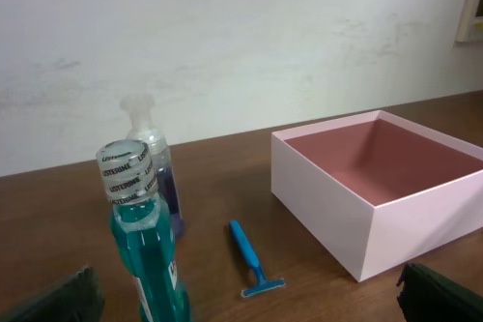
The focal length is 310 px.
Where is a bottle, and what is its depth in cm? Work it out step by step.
Pixel: (142, 231)
Endpoints: (119, 249), (173, 237)
Size in the image = √((173 - 119)² + (249 - 237)²) = 55 px
Actual size ≈ 3.4 cm
Depth = focal length · actual size / size in the image = 310 · 3.4 / 55 = 19.2 cm
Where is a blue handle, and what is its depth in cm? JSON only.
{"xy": [247, 251], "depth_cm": 33.0}
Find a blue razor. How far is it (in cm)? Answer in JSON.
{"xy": [265, 285], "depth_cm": 30.7}
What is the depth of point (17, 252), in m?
0.360
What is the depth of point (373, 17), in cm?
66.2
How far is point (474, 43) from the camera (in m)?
0.799
